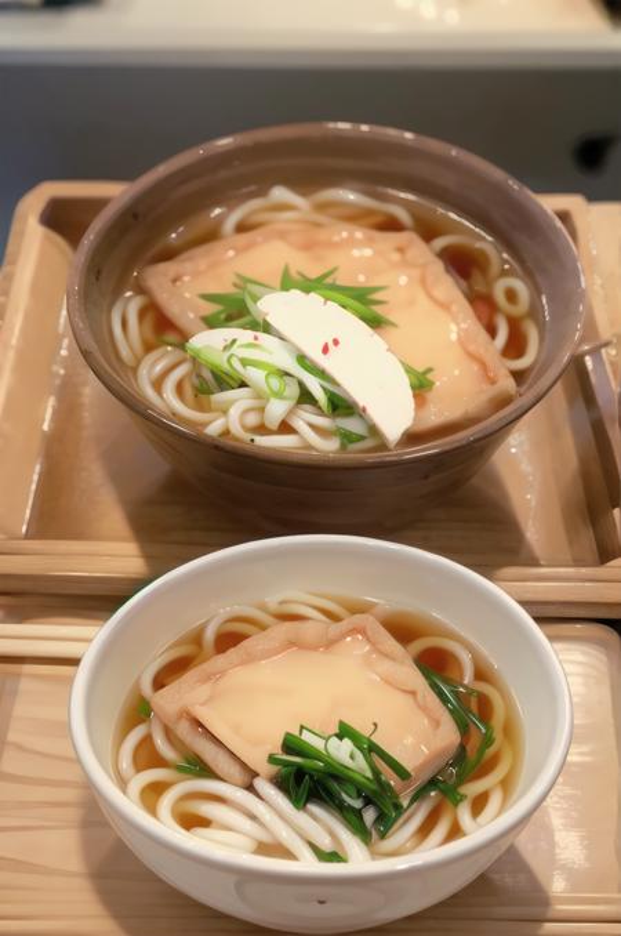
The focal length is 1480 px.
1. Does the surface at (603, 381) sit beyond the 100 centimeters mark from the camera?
no
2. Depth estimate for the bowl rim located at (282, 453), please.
51.5 centimeters
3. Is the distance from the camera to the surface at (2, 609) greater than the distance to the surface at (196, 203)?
no
